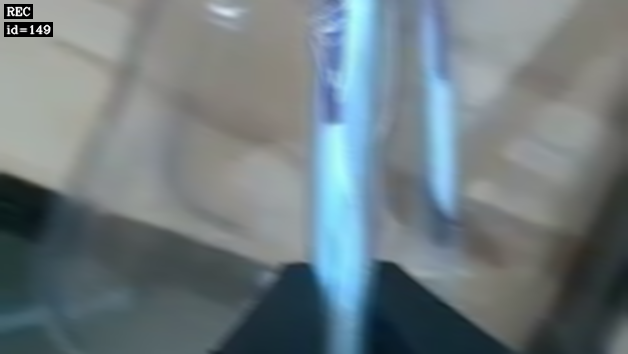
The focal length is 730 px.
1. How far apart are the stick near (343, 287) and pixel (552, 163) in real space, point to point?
~7.5in
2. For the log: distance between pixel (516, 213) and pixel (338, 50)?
~7.1in
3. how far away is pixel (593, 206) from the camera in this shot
~10.8in
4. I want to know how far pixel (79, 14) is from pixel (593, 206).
~7.7in
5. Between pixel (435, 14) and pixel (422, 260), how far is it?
~3.5in
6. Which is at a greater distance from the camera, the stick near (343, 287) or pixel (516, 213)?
pixel (516, 213)
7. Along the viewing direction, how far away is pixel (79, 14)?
~9.7in
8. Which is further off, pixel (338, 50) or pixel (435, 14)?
pixel (435, 14)
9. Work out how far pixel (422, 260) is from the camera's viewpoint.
~10.9in
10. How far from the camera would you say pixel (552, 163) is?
~10.6in
